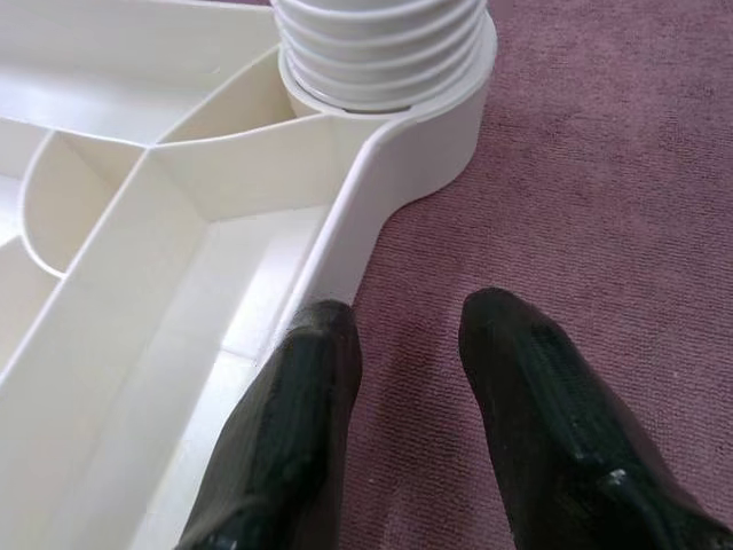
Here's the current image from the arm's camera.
Question: How far does the point at <459, 123> lie from the point of view of this shot?
Answer: 126 millimeters

Question: I'd like the distance from the camera to the point at <714, 157>.
Answer: 141 millimeters

Question: Could you figure out which of the point at <329, 407> and the point at <201, 169> is farther away?
Answer: the point at <201, 169>

Question: Please report the distance between the lens and the point at <710, 205>.
Answer: 133 millimeters

Question: How far does the point at <572, 126> lie from the point of view of this shot?
Answer: 157 millimeters

Question: Tell me the distance from the camera to the point at <600, 249>.
Answer: 133 millimeters

Question: What's the distance between the point at <714, 157> and the point at <572, 126>?
Answer: 42 millimeters

Question: What's the straight distance from the point at <459, 123> over to the point at <710, 205>?
Answer: 77 millimeters

